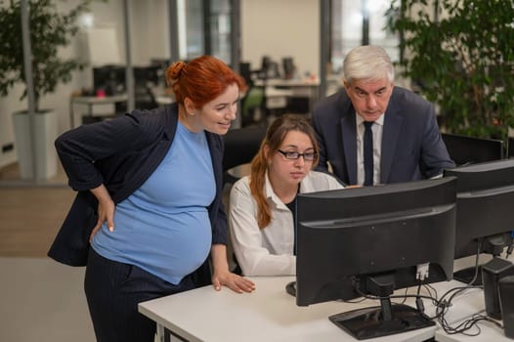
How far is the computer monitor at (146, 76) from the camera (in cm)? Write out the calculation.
Edges: (134, 77), (163, 75)
Actual size: about 33.5 cm
Size in the image = sqrt((163 - 134)^2 + (77 - 75)^2) = 29 px
Focal length: about 660 px
Depth = focal length * actual size / size in the image = 660 * 33.5 / 29 = 762.4 cm
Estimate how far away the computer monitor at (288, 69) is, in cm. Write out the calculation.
Edges: (287, 56), (291, 78)
Actual size: about 34.4 cm
Size in the image = sqrt((291 - 287)^2 + (78 - 56)^2) = 22 px
Depth = focal length * actual size / size in the image = 660 * 34.4 / 22 = 1032.0 cm
